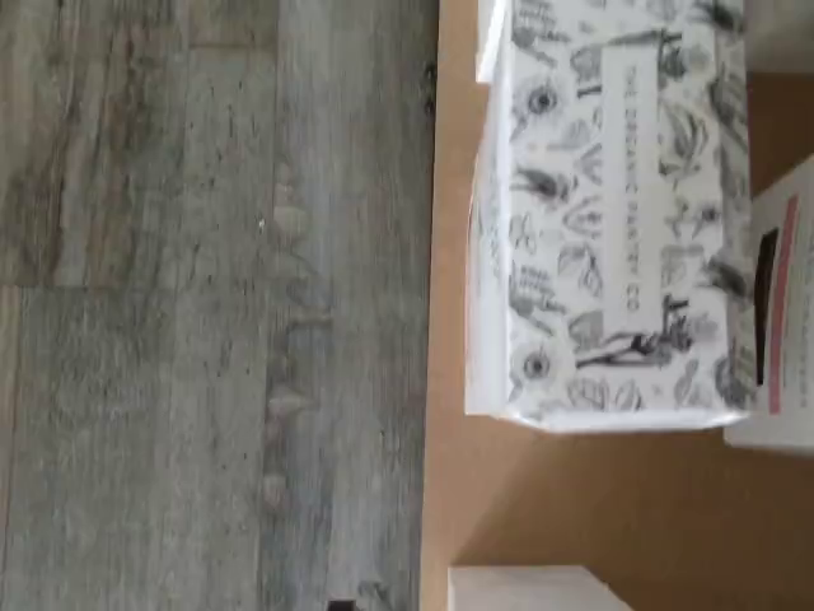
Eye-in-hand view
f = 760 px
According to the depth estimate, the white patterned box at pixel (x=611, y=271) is 7.8 inches from the camera.
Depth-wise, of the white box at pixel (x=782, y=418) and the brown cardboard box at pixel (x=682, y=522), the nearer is the white box.
